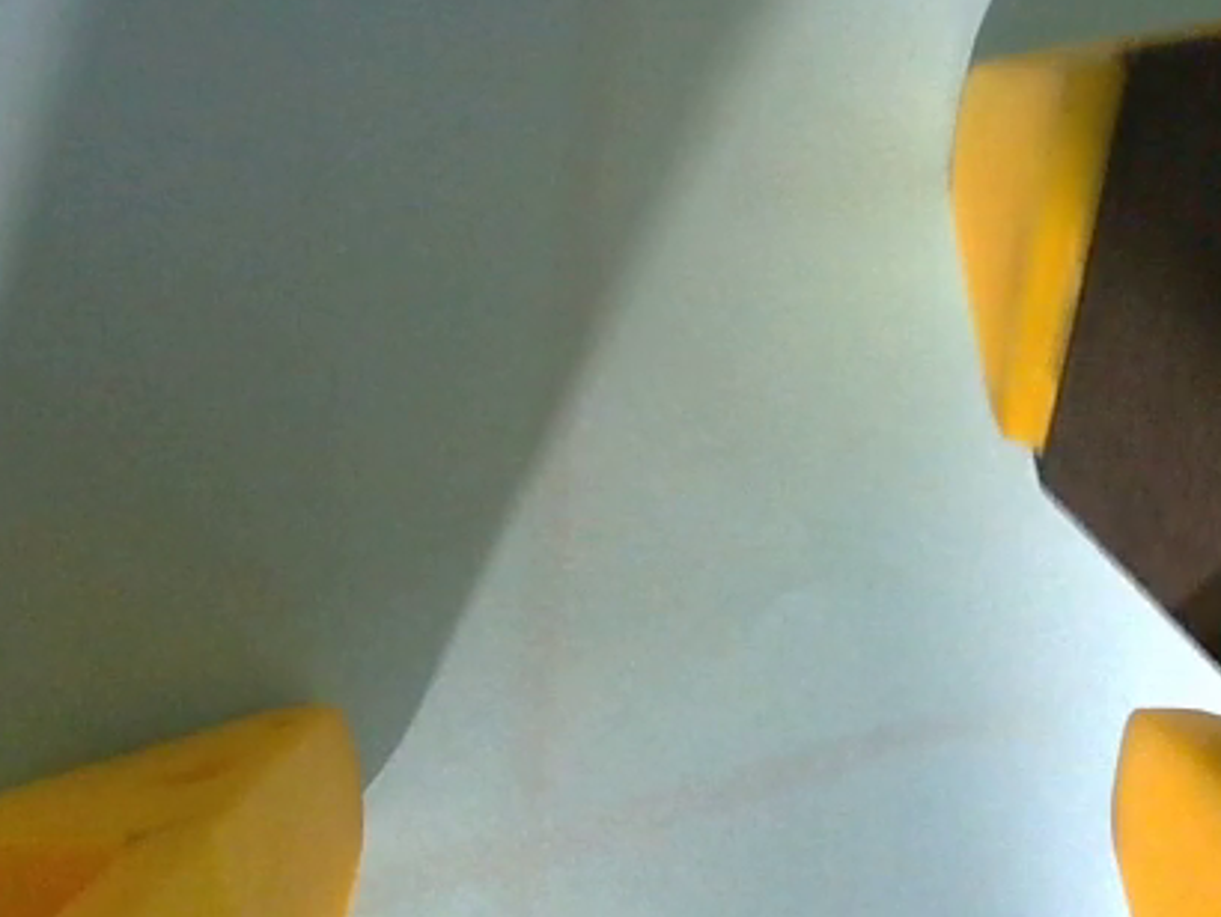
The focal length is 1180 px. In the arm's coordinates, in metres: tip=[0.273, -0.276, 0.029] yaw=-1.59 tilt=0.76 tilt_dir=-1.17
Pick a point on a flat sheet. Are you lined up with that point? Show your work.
Flat sheet: at (659, 358)
Going straight down, the gripper lands at: (582, 673)
Offset right in the picture ≈ 0.008 m
Offset up in the picture ≈ 0.028 m
Picture right, in the arm's axes = (cos(yaw), sin(yaw)) = (cos(-1.59), sin(-1.59)) = (-0.019, -1.000)
Picture up, in the arm's axes = (-sin(yaw), cos(yaw)) = (1.000, -0.019)
Move = offset right · picture right + offset up · picture up = 0.008 · (-0.019, -1.000) + 0.028 · (1.000, -0.019) = (0.028, -0.009) m
Goal = tip + move = (0.273, -0.276) + (0.028, -0.009) = (0.301, -0.285) m
Length of the move = √(0.028² + (-0.009)²) = 0.029 m
Lined up (within 0.02 m)? 0.029 ≥ 0.02, so no
